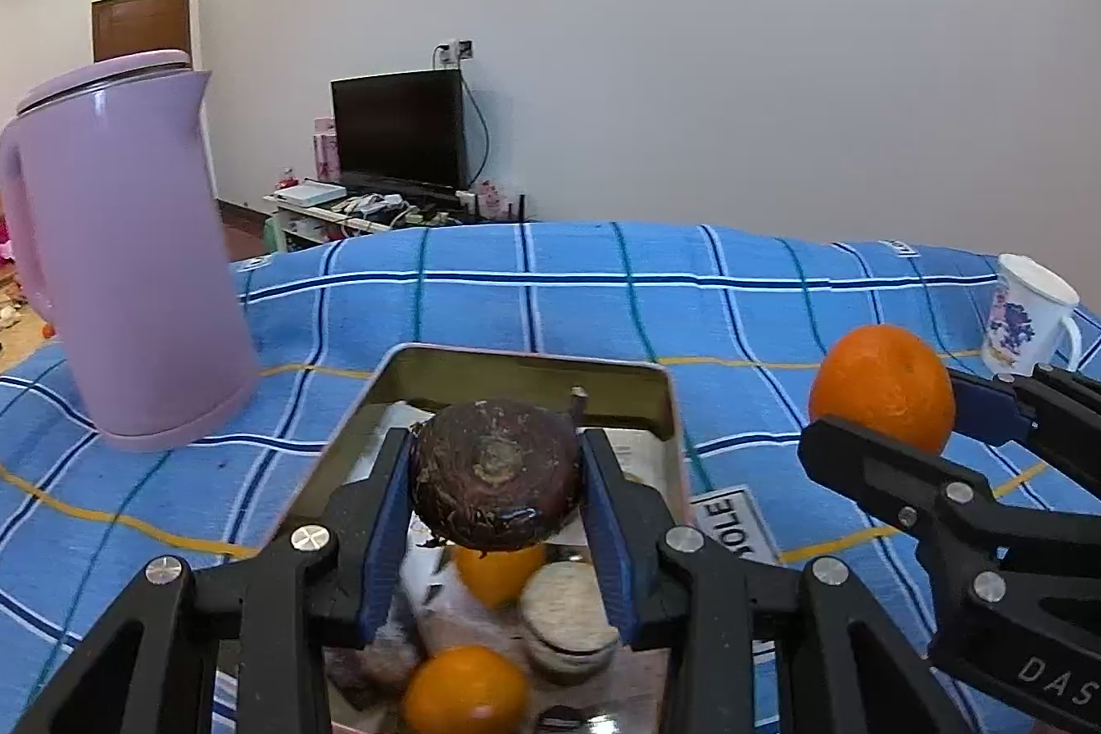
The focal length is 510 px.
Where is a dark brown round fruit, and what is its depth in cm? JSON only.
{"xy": [493, 467], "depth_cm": 10.1}
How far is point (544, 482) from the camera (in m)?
0.10
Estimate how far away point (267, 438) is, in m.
0.27
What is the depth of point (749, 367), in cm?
31.6
